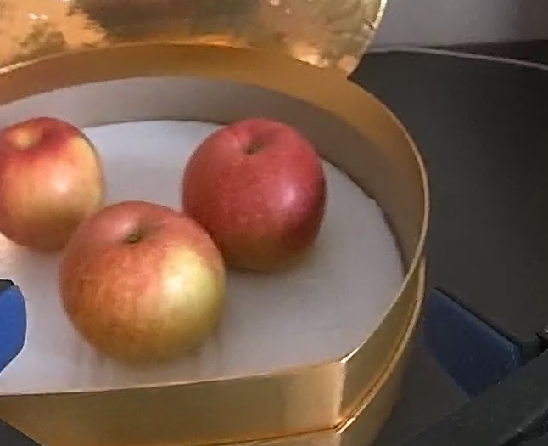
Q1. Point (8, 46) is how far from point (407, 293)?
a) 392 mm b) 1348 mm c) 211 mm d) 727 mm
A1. a) 392 mm

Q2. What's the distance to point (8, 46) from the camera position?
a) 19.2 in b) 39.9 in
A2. a) 19.2 in

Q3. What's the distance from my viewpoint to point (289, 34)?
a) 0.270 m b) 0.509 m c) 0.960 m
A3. b) 0.509 m

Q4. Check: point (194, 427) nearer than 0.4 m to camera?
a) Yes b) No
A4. a) Yes

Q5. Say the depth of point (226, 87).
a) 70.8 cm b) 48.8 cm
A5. b) 48.8 cm

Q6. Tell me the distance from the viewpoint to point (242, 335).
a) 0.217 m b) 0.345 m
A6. b) 0.345 m

